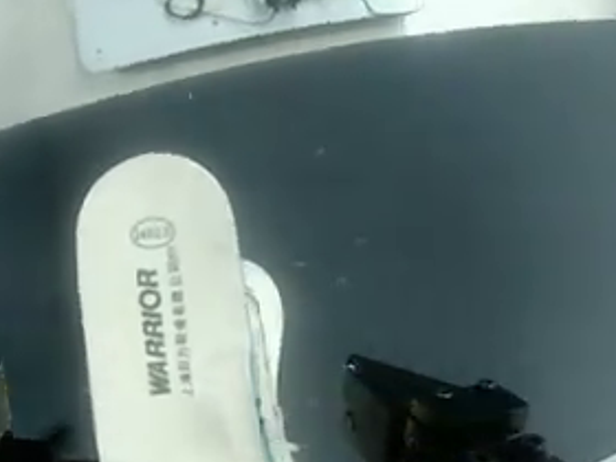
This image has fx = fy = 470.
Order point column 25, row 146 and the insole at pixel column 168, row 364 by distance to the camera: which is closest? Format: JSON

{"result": "insole at pixel column 168, row 364"}

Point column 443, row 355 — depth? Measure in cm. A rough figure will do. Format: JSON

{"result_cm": 33}

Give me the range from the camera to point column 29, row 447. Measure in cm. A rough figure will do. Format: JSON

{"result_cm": 18}

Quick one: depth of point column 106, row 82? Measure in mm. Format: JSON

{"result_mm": 949}

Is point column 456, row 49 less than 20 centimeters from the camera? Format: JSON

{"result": false}

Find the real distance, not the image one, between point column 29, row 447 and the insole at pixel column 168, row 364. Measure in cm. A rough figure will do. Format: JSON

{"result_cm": 10}

